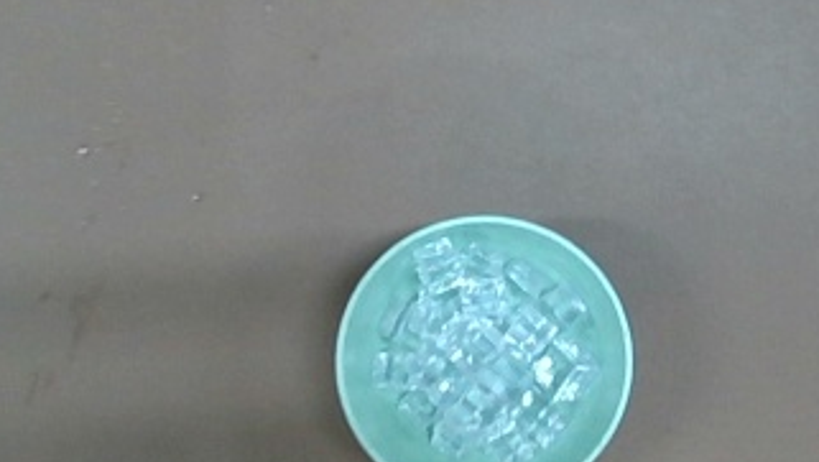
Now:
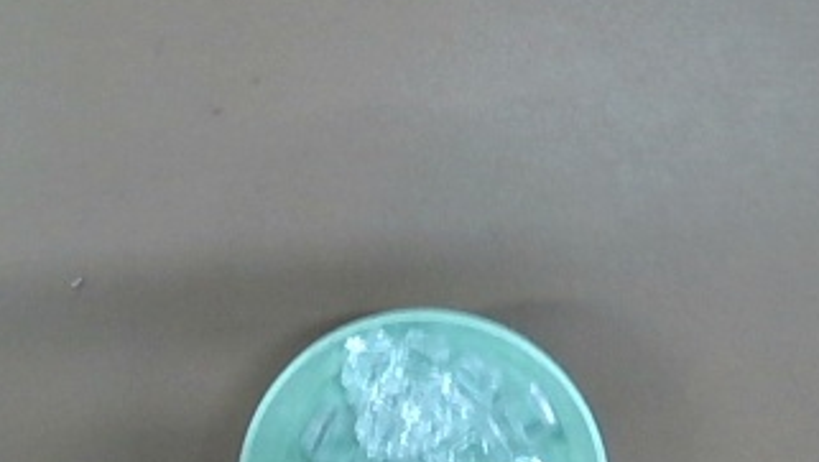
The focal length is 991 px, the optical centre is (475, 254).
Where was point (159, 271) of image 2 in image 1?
[264, 188]
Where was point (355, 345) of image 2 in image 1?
[427, 247]
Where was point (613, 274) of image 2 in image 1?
[636, 196]
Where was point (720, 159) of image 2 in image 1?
[726, 103]
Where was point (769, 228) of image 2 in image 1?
[764, 161]
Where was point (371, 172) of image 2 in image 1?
[440, 109]
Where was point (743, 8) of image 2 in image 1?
out of view
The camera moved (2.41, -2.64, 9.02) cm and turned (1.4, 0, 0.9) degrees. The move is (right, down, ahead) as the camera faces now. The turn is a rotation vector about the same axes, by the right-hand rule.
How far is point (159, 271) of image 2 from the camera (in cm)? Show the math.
In image 1: (264, 188)
Lens distortion: small
Without the rotation = (264, 188) rotated by (-1.4, 0, -0.9) degrees = (263, 216)
Shift in x = 263 - 159 = 104 px
Pixels from centre = 263 - 475 = -212 px
Depth = (focal length · move right - pixels from centre · move ahead) / shift = (991 · 2.41 - (-212) · 9.02) / 104 = (2388.31 - (-1912.24)) / 104 = 4300.55 / 104 = 41.4 cm
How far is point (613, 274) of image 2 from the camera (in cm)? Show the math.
In image 1: (636, 196)
Lens distortion: small
Without the rotation = (636, 196) rotated by (-1.4, 0, -0.9) degrees = (635, 218)
Shift in y = 218 - 274 = -56 px
Pixels from centre = 218 - 254 = -36 px
Depth = (focal length · move down - pixels from centre · move ahead) / shift = (991 · (-2.64) - (-36) · 9.02) / (-56) = (-2616.24 - (-324.72)) / (-56) = -2291.52 / (-56) = 40.9 cm
